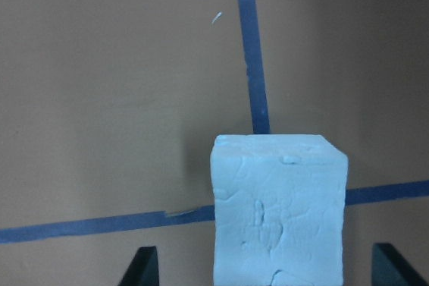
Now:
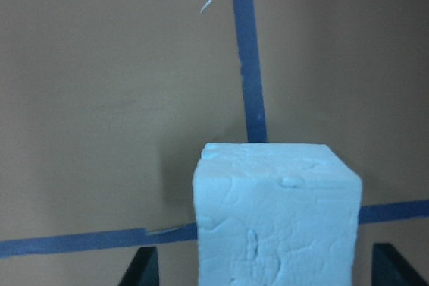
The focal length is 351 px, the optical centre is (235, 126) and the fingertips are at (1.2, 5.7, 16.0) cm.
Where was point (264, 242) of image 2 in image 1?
[269, 211]
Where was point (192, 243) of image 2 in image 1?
[205, 223]
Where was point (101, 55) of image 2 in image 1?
[127, 60]
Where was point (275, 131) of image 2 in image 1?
[277, 124]
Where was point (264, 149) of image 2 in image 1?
[268, 138]
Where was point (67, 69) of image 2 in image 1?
[98, 72]
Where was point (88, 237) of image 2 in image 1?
[114, 220]
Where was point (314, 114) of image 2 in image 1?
[310, 109]
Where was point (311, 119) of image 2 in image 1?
[307, 113]
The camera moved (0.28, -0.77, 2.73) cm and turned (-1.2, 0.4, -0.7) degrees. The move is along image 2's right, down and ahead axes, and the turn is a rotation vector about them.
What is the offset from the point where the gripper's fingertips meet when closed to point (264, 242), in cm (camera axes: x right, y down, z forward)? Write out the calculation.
Match in image 1: (269, 211)
Lens distortion: small
Corrected for the turn = (269, 211) rotated by (1.2, -0.4, 0.7) degrees = (265, 204)
Parallax in y = 204 - 242 = -38 px
Pixels from centre = 204 - 126 = 78 px
Depth = (focal length * move down - pixels from centre * move ahead) / parallax = (351 * (-0.77) - 78 * 2.73) / (-38) = (-270.27 - 212.94) / (-38) = -483.21 / (-38) = 12.7 cm
Right of the camera = (x - centre x) * depth / focal length = (264 - 235) * 12.7 / 351 = 1.0 cm
Down from the camera = (y - centre y) * depth / focal length = (242 - 126) * 12.7 / 351 = 4.2 cm
Offset = (right, down, depth) - fingertips = (1.0, 4.2, 12.7) - (1.2, 5.7, 16.0) = (-0.2, -1.5, -3.3) cm
Would the fingertips close on that exact spot? no
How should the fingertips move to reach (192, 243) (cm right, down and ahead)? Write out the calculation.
Match in image 1: (205, 223)
Lens distortion: small
Corrected for the turn = (205, 223) rotated by (1.2, -0.4, 0.7) degrees = (202, 215)
Parallax in y = 215 - 243 = -28 px
Pixels from centre = 215 - 126 = 89 px
Depth = (focal length * move down - pixels from centre * move ahead) / parallax = (351 * (-0.77) - 89 * 2.73) / (-28) = (-270.27 - 242.97) / (-28) = -513.24 / (-28) = 18.3 cm
Right of the camera = (x - centre x) * depth / focal length = (192 - 235) * 18.3 / 351 = -2.2 cm
Down from the camera = (y - centre y) * depth / focal length = (243 - 126) * 18.3 / 351 = 6.1 cm
Offset = (right, down, depth) - fingertips = (-2.2, 6.1, 18.3) - (1.2, 5.7, 16.0) = (-3.4, 0.4, 2.3) cm
Would the fingertips close on that exact spot? no
